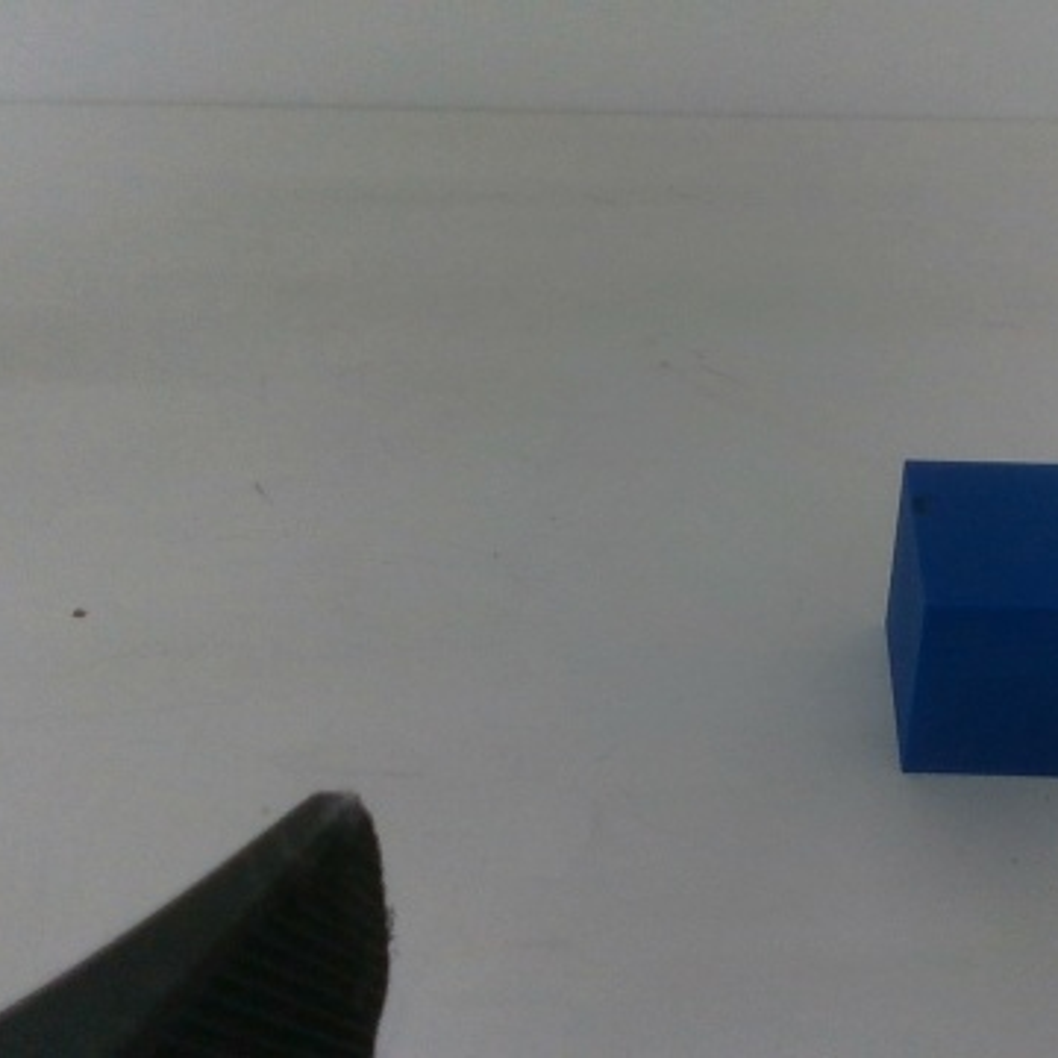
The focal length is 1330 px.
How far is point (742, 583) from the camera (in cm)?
35.5
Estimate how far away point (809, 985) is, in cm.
26.3
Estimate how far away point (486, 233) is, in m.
0.511
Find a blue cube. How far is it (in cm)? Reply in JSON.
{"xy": [1024, 615], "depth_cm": 27.1}
